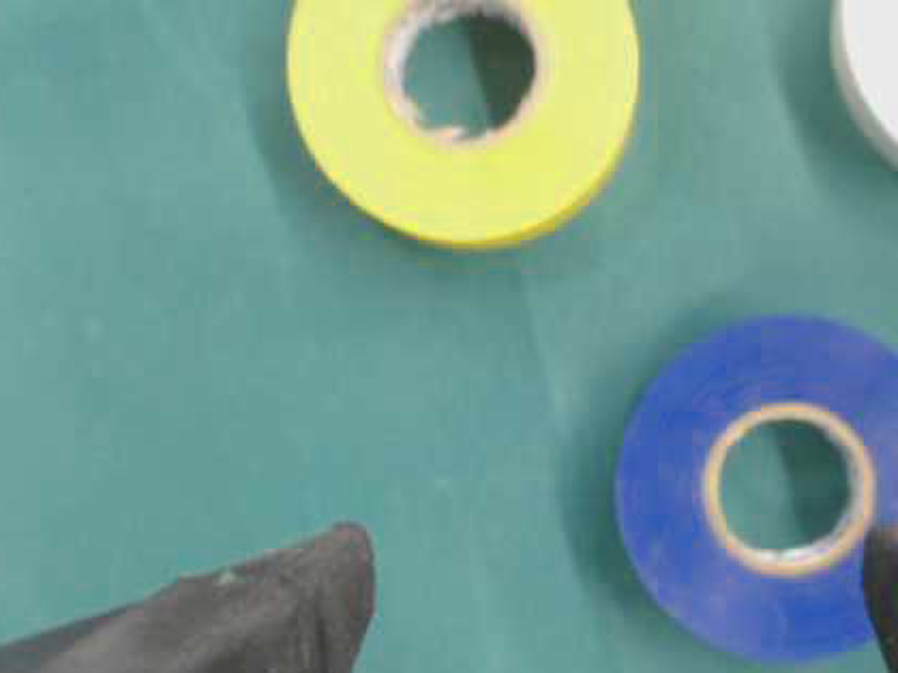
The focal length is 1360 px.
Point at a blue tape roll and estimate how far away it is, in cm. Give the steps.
Location: (791, 605)
Edge pixels: (676, 618), (889, 350)
Apparent size = sqrt((889 - 676)^2 + (618 - 350)^2) = 342 px
Physical size ≈ 7.4 cm
Depth = focal length * physical size / apparent size = 1360 * 7.4 / 342 = 29.4 cm
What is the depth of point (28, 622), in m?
0.32
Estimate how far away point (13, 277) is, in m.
0.31
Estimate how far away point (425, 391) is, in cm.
31.3
